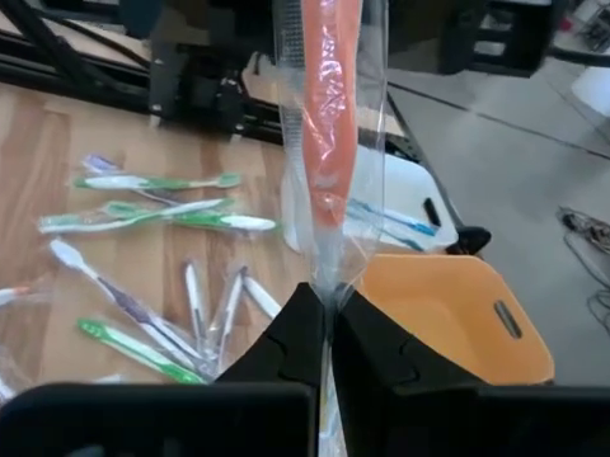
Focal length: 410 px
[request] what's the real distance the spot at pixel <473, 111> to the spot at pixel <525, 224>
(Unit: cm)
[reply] That's roughly 148.9 centimetres.
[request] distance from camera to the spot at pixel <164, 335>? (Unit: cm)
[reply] About 33.2 centimetres from the camera.
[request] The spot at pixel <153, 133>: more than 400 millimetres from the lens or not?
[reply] Yes
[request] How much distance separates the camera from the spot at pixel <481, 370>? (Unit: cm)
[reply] Approximately 47.6 centimetres.
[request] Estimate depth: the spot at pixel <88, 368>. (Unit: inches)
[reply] The depth is 11.8 inches.
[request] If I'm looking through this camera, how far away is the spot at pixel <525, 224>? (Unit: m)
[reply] Approximately 2.836 metres.
